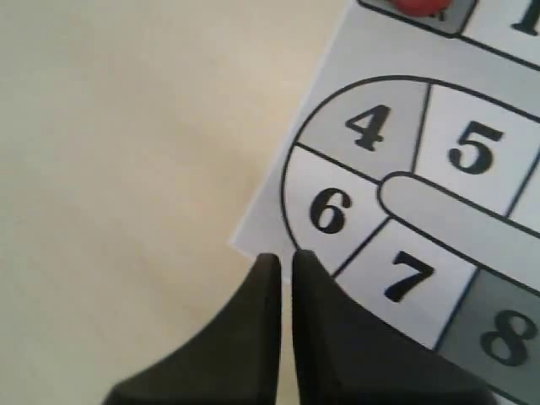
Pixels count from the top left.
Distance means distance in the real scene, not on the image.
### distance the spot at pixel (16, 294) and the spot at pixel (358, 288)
8.4 inches

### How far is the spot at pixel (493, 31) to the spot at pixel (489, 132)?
1.8 inches

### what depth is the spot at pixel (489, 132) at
7.4 inches

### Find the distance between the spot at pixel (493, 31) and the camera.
7.5 inches

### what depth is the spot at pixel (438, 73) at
7.7 inches

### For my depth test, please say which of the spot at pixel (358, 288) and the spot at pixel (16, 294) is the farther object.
the spot at pixel (16, 294)

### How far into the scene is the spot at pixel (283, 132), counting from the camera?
8.6 inches

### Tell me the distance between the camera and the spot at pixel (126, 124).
9.7 inches

